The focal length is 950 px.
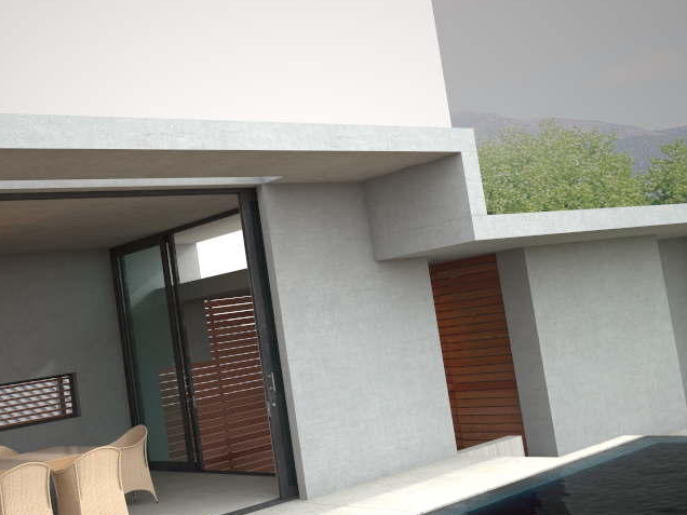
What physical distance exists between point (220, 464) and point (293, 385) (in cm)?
597

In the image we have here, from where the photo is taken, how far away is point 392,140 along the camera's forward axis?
30.0 ft

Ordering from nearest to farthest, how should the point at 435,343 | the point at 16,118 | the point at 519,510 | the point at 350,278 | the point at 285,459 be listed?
the point at 16,118 < the point at 519,510 < the point at 285,459 < the point at 350,278 < the point at 435,343

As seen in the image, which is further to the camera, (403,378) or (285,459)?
(403,378)

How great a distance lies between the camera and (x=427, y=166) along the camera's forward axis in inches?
399

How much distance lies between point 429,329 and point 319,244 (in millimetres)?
1863

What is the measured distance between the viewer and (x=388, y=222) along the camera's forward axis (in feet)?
34.9

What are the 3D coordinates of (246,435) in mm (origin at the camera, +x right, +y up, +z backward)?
(-1586, -2915, -15652)

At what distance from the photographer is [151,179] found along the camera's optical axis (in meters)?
9.03

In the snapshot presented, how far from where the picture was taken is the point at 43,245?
12.4 meters

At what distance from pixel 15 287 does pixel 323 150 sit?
6339 millimetres

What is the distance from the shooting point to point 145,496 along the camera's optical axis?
11263 millimetres

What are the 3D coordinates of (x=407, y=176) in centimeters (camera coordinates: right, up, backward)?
(69, 88, -1035)

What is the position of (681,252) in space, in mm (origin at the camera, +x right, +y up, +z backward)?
(6340, 107, -18225)

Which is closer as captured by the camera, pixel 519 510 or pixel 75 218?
pixel 519 510

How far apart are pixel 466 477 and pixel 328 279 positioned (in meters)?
2.50

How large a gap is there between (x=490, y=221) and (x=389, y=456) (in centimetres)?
281

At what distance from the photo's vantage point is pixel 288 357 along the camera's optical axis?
9.82 meters

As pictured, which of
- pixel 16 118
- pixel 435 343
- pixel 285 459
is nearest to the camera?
pixel 16 118

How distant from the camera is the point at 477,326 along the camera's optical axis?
13661 millimetres

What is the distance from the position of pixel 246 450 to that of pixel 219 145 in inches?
349

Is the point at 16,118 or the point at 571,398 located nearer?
the point at 16,118

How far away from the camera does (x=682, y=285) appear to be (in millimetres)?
18067
